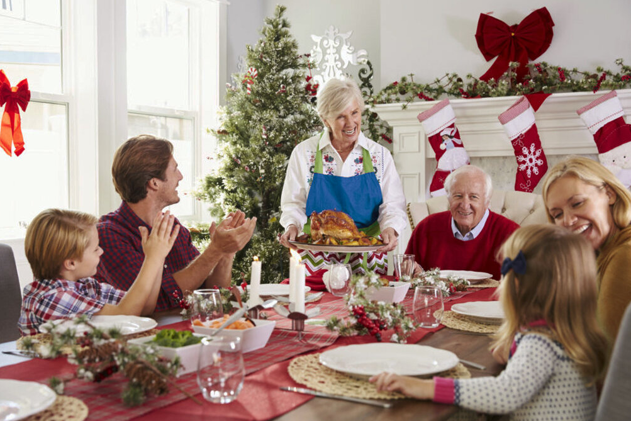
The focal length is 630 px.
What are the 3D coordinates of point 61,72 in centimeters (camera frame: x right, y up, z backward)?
(-162, 89, -401)

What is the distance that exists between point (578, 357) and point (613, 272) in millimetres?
476

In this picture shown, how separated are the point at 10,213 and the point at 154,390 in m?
3.12

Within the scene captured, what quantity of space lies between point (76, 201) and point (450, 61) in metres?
2.72

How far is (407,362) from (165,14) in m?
4.19

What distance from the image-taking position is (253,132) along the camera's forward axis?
14.8 feet

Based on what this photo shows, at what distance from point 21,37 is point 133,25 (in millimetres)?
951

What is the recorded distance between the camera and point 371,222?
297 cm

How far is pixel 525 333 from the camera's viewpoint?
1.18 meters

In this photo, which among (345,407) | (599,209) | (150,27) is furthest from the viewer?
(150,27)

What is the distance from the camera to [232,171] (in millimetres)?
4535

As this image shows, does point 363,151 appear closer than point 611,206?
No

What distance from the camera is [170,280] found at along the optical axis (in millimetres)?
2005

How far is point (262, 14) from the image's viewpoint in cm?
557

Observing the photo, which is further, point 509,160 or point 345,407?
point 509,160

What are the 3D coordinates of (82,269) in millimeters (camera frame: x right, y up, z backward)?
(-609, -153, -1640)

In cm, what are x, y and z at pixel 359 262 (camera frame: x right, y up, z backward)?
(19, -23, -274)

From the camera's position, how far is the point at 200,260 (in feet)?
6.68

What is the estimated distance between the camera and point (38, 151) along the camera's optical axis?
388 centimetres

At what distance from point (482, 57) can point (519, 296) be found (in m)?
3.41

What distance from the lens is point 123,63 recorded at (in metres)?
4.21

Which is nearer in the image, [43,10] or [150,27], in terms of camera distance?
[43,10]

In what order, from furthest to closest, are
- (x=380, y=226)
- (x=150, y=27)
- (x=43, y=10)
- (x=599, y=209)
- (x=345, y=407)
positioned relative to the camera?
(x=150, y=27), (x=43, y=10), (x=380, y=226), (x=599, y=209), (x=345, y=407)
